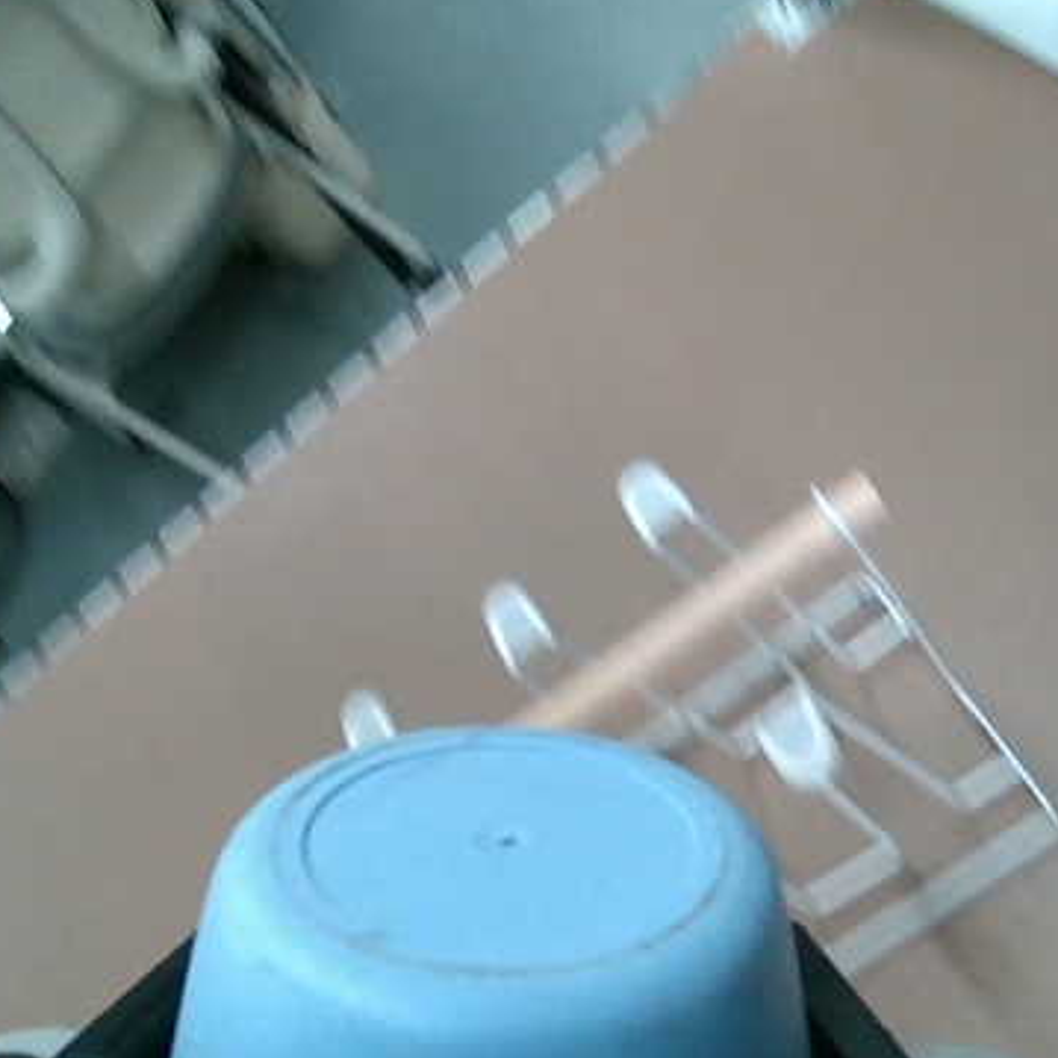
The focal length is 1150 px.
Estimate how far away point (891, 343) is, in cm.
56.3
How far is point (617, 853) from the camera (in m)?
0.113
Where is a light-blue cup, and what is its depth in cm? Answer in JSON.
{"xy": [493, 1003], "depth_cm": 9.1}
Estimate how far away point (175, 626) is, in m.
0.732
